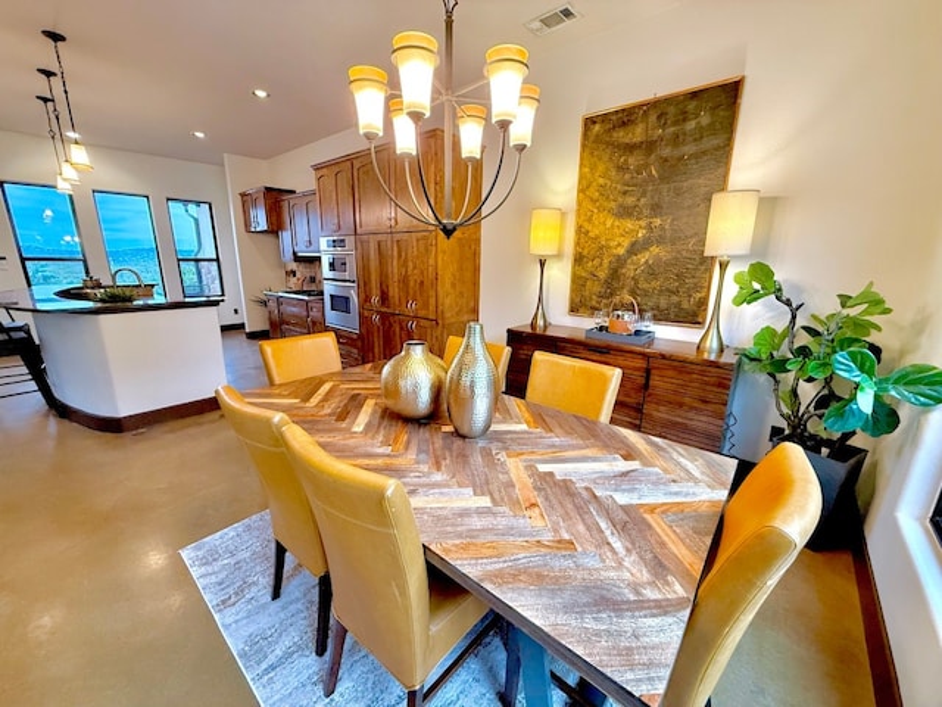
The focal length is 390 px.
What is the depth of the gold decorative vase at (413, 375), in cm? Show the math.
Opposite edges: (413, 340), (413, 420)
Real span ≈ 30.9 cm
Apparent span = 420 - 340 = 80 px
Distance from the camera = focal length · real span / apparent span = 390 · 30.9 / 80 = 150.6 cm
